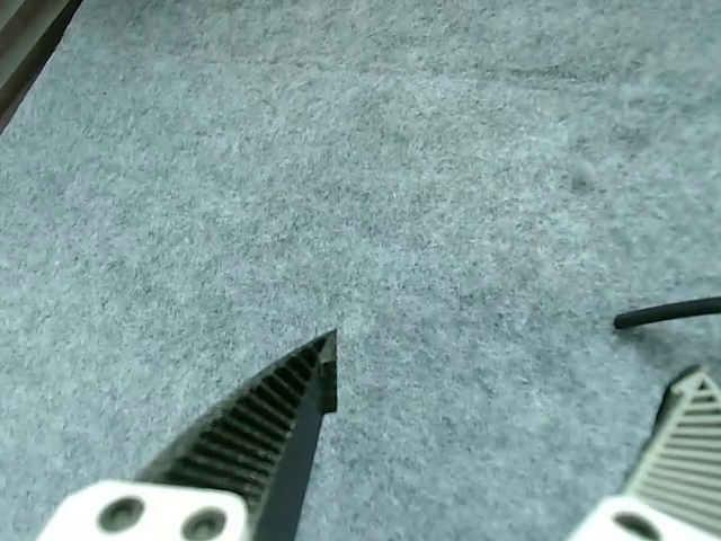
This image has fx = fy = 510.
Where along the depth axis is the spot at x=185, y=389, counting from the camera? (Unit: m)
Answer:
about 0.191 meters
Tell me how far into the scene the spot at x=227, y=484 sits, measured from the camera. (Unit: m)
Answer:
about 0.083 meters
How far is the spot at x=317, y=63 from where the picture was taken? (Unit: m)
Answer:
about 0.234 meters
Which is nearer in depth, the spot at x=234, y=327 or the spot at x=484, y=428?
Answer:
the spot at x=484, y=428
